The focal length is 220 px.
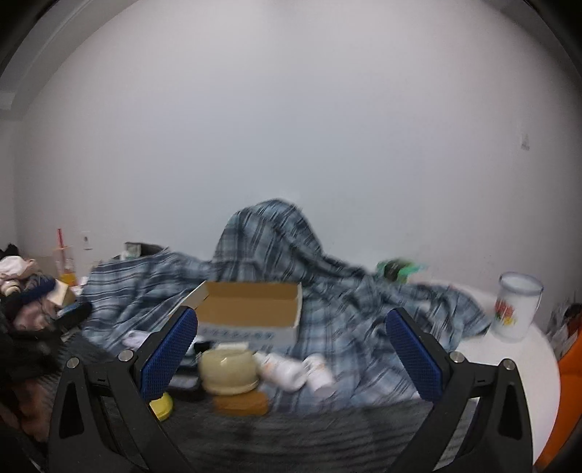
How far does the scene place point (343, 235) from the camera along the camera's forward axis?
66.8cm

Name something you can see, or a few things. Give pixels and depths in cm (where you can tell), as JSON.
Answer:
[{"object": "white tabletop", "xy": [537, 383]}, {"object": "plaid cloth", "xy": [346, 328], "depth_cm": 35.9}, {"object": "green packet", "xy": [395, 269], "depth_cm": 53.7}, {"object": "cream container", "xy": [227, 369], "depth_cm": 22.3}]

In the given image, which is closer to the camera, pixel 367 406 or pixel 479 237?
pixel 367 406

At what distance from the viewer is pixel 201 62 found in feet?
1.872

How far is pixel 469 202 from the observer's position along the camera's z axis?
594 millimetres

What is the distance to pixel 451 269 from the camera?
653 millimetres

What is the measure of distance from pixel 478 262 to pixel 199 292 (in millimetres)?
956

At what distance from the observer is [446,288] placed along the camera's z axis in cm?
40.2

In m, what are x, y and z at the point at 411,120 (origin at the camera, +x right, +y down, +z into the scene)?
(0.390, -0.391, 0.562)

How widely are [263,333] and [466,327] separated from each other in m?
0.371

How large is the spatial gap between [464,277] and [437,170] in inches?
16.25

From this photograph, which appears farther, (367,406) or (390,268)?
(390,268)

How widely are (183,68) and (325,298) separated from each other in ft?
3.015

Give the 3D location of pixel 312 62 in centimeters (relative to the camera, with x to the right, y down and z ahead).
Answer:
(7.2, -58.6, 54.8)

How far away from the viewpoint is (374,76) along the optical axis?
0.539 meters

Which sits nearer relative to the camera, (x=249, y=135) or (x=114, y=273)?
(x=114, y=273)

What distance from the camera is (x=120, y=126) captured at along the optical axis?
64.7 cm

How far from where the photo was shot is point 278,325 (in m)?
0.410
